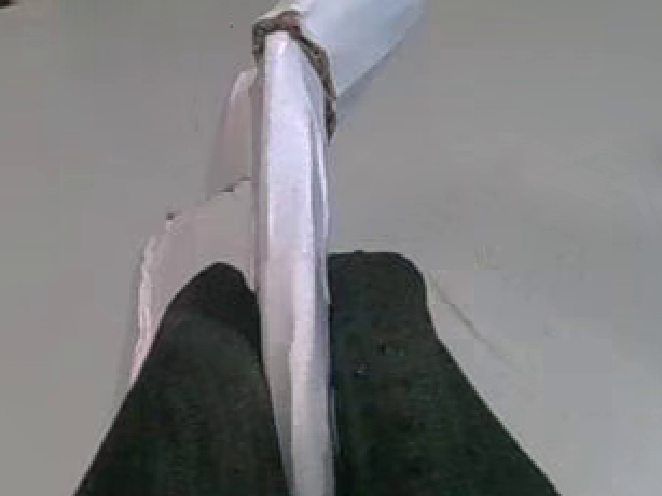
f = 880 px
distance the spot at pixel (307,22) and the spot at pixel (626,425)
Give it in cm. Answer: 18.2
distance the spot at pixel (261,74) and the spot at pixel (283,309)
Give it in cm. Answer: 3.1
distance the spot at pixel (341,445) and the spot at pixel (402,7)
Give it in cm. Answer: 6.6
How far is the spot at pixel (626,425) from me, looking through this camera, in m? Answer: 0.245
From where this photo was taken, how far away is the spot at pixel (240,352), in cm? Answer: 7.5
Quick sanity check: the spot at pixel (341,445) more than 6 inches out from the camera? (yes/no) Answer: No
